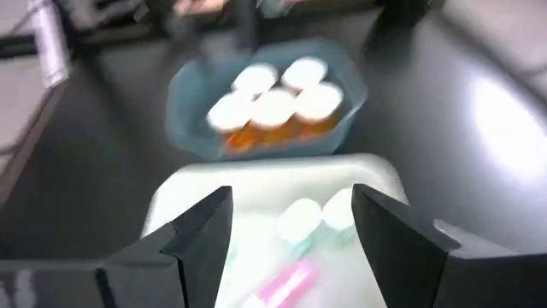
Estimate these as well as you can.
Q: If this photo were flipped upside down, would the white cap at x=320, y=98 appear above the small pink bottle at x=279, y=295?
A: no
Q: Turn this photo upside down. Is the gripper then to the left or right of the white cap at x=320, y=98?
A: right
